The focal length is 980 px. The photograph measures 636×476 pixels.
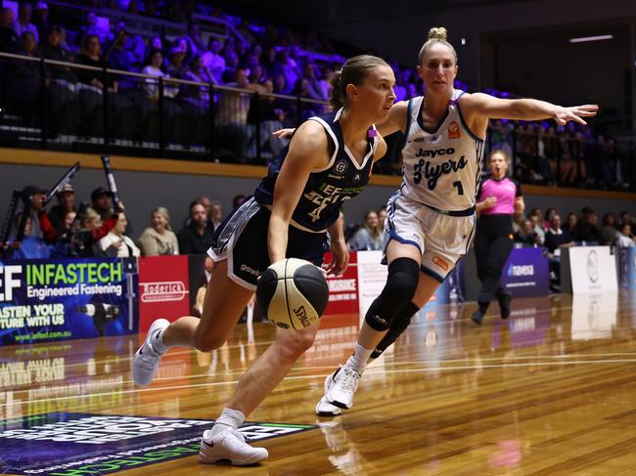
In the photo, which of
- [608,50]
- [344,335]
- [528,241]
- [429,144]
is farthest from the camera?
[608,50]

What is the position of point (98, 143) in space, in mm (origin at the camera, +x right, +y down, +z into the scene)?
(-2903, -1254, 12969)

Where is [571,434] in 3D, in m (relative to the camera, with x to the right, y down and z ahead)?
(1.16, 0.89, 4.46)

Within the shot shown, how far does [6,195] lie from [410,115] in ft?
25.6

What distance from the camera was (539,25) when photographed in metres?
25.7

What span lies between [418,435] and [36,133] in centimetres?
902

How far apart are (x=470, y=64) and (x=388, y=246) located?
70.2ft

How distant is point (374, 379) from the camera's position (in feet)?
22.3

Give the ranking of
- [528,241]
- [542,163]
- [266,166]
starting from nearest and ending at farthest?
1. [266,166]
2. [528,241]
3. [542,163]

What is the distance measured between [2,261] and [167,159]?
4245 mm

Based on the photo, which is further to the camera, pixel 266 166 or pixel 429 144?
pixel 266 166

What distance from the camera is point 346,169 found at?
14.1 feet

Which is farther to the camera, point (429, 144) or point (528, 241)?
point (528, 241)

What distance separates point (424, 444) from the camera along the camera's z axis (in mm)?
4371

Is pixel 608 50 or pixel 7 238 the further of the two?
pixel 608 50

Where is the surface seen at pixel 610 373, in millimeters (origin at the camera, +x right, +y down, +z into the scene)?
(1959, 912, 6582)

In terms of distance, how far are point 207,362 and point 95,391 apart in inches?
71.2

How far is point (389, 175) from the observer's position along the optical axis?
17.5 metres

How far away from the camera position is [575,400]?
5492 millimetres

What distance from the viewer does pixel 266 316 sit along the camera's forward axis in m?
3.74

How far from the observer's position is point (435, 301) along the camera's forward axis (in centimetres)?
1564

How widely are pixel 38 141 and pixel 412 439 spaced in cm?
910

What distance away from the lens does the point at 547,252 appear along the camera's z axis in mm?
18109
